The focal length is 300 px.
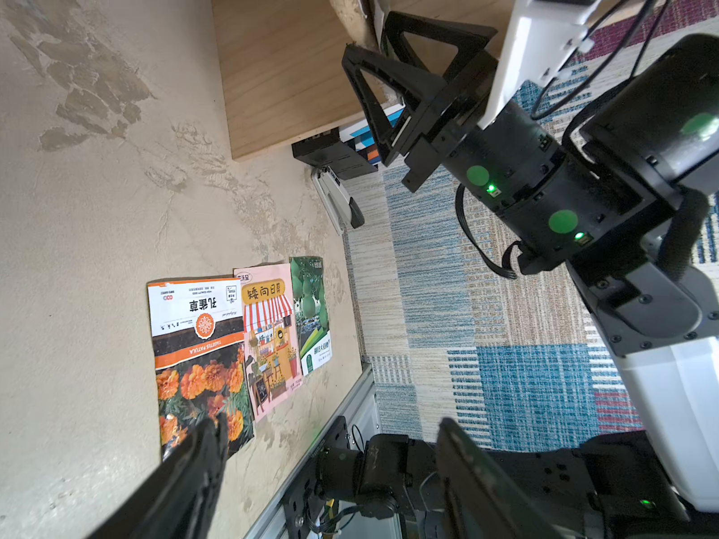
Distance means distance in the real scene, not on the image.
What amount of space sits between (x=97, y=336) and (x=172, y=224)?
113 millimetres

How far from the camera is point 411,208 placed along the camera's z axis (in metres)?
0.699

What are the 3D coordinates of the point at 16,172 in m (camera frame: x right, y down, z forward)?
(-0.220, -0.058, 0.171)

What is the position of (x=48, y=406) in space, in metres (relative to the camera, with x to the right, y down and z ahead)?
(-0.197, 0.082, 0.174)

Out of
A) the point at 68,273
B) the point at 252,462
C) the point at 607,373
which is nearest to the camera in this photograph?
the point at 68,273

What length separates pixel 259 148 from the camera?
356 mm

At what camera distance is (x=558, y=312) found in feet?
2.049

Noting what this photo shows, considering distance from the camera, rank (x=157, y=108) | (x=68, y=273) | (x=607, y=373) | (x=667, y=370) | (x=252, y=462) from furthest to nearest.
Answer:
1. (x=607, y=373)
2. (x=252, y=462)
3. (x=157, y=108)
4. (x=667, y=370)
5. (x=68, y=273)

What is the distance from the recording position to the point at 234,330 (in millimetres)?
334

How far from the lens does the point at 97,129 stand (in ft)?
0.719

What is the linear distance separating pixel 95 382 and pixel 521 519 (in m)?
0.261

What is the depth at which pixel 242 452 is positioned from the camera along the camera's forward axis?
32.5 centimetres

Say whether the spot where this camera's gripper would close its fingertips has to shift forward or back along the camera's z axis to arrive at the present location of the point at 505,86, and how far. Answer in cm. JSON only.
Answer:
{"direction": "forward", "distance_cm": 6.8}

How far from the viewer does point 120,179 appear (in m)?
0.232

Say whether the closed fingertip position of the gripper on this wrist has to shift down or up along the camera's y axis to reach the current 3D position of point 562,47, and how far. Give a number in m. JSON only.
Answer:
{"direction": "up", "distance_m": 0.148}

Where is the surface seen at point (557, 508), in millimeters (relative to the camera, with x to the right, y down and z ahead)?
(204, 234, 343)

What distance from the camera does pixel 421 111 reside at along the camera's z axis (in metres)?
0.192

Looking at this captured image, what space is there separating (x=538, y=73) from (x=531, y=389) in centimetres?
63.5

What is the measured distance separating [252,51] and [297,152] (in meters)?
0.180

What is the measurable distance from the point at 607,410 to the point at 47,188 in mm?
852

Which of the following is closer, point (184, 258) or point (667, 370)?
point (667, 370)

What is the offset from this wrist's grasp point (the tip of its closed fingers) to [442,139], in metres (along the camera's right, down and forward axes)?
(0.062, -0.127, 0.101)

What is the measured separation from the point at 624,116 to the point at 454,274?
0.502 meters

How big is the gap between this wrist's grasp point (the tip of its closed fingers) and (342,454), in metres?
0.429

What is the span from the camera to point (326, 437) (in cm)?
49.5

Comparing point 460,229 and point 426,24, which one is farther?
point 460,229

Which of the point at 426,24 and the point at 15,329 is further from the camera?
the point at 426,24
